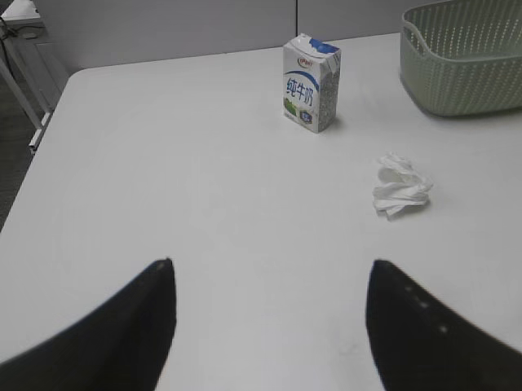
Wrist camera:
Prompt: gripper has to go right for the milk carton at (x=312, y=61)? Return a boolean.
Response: true

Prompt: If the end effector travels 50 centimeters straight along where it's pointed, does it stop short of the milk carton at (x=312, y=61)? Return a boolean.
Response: false

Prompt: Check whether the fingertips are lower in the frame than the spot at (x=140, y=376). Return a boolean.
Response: false

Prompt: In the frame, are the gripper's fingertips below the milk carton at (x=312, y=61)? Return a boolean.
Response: true

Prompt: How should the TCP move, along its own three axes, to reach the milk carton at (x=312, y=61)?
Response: 5.3 centimeters to the right / 3.8 centimeters up / 36.8 centimeters forward

